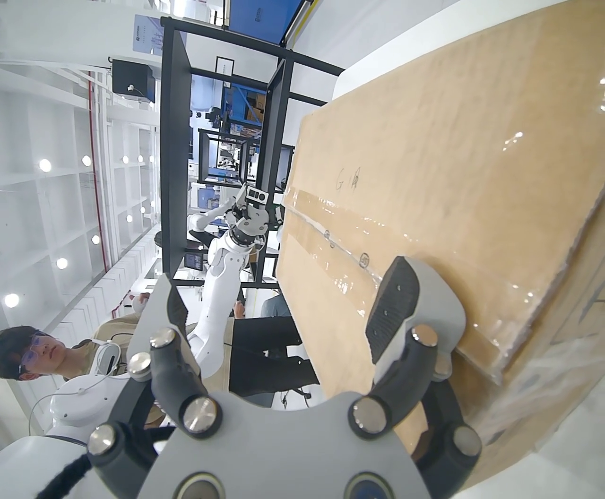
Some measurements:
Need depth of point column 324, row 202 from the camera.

19.9 cm

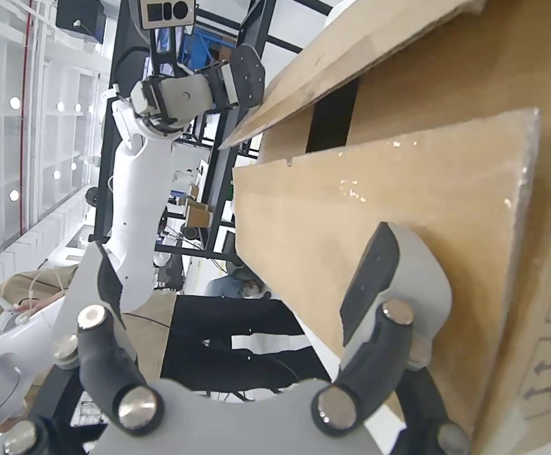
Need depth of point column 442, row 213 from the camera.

9.9 cm

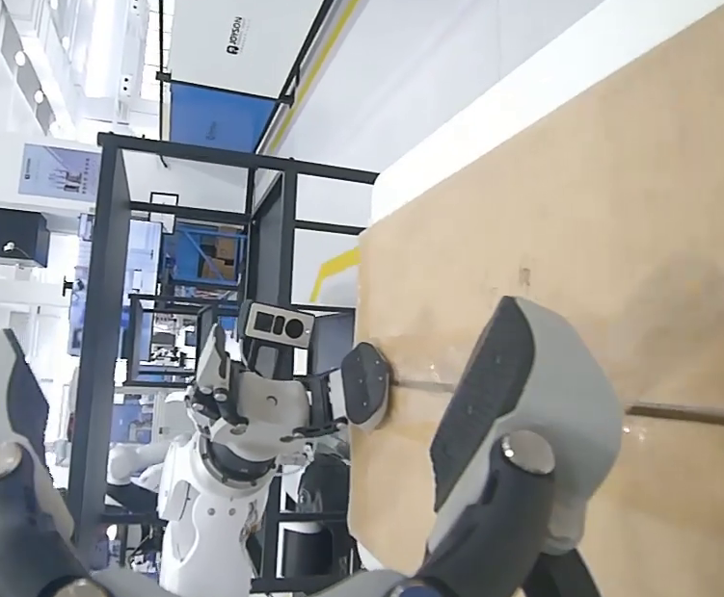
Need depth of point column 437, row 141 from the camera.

61.1 cm

